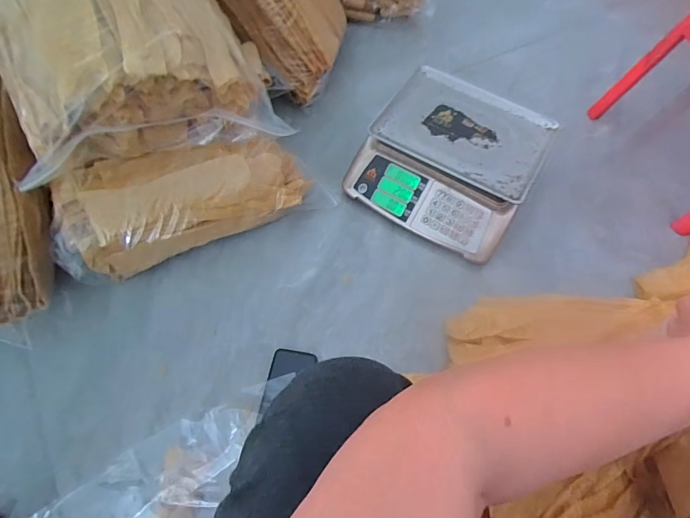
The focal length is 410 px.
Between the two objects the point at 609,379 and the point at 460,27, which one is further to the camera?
the point at 460,27

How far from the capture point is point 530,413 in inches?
8.34

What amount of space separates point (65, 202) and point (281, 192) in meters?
0.35

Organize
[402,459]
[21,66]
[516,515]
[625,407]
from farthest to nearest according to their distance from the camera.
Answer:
[21,66] > [516,515] > [625,407] > [402,459]

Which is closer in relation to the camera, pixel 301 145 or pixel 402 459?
pixel 402 459

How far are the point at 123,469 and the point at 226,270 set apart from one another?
366 millimetres

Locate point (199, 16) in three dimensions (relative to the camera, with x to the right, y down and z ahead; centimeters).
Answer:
(-22.2, -37.6, 65.4)

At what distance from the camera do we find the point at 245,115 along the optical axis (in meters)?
0.73

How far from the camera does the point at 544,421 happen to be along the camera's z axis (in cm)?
21.3

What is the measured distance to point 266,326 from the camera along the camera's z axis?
76.5cm

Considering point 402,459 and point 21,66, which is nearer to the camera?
point 402,459

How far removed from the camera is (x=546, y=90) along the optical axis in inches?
40.88

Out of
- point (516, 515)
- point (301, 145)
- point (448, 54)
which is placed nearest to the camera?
point (516, 515)

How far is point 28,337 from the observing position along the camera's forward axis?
702 mm

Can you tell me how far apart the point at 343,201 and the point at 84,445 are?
643 mm

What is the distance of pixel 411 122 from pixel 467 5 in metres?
0.61

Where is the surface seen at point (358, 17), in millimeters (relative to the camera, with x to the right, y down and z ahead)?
(41, -658, 1124)

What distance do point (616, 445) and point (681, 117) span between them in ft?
3.77

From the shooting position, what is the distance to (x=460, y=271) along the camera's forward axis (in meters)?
0.80

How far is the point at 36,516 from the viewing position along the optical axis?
2.091 ft

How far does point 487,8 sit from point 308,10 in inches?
23.69

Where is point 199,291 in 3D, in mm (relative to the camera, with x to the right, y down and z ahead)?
(-274, 62, 806)

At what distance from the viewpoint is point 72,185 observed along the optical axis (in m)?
0.72
